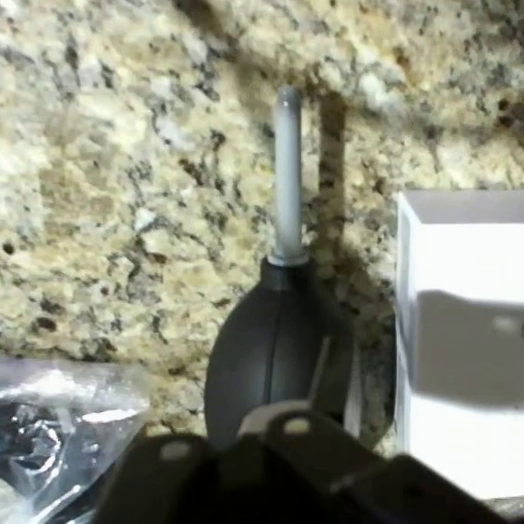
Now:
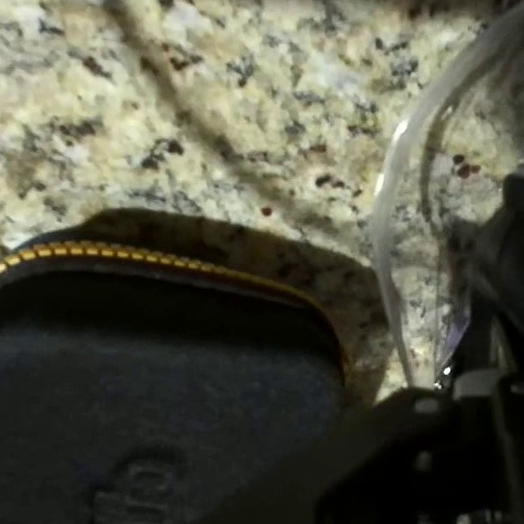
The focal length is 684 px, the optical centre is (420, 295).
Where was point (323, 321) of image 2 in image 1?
out of view
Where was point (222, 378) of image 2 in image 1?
out of view
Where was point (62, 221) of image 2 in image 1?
hidden
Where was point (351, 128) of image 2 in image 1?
hidden
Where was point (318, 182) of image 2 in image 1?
out of view
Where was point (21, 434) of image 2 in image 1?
out of view
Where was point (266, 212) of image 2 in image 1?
out of view
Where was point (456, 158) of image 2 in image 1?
out of view
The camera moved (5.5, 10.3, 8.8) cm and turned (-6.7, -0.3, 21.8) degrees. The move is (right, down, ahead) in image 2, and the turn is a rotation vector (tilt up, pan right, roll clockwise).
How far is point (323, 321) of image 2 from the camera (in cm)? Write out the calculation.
Match in image 1: out of view, so can't triangulate
Depth by eye ≈ 20.0 cm
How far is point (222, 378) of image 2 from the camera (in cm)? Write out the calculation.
Match in image 1: out of view, so can't triangulate
Depth by eye ≈ 17.5 cm
